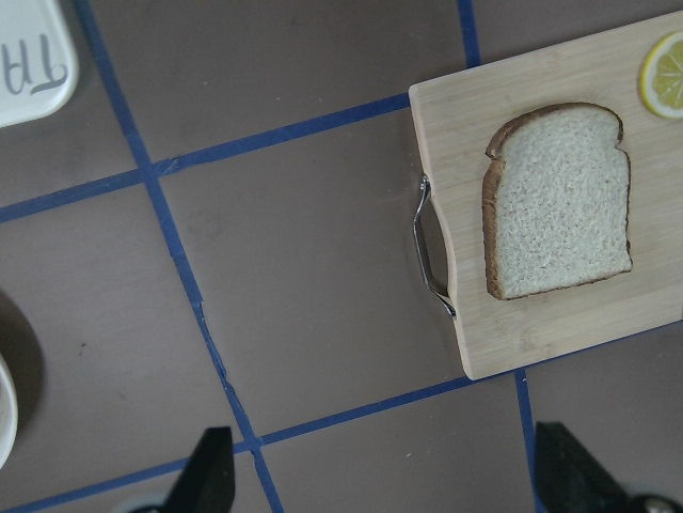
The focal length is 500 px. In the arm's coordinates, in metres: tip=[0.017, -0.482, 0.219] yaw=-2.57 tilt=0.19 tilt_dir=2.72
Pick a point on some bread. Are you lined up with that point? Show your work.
Bread: at (558, 175)
Going straight down, the gripper lands at: (329, 256)
Gap right in the image ≈ 0.160 m
Gap up in the image ≈ 0.058 m
Image right, in the arm's axes = (cos(yaw), sin(yaw)) = (cos(-2.57), sin(-2.57)) = (-0.841, -0.541)
Image up, in the arm's axes = (-sin(yaw), cos(yaw)) = (0.541, -0.841)
Move = gap right × image right + gap up × image up = 0.160 × (-0.841, -0.541) + 0.058 × (0.541, -0.841) = (-0.103, -0.135) m
New position = tip + move = (0.017, -0.482) + (-0.103, -0.135) = (-0.086, -0.617) m
Distance to move = √((-0.103)² + (-0.135)²) = 0.170 m
Lined up (within 0.02 m)? 0.170 ≥ 0.02, so no
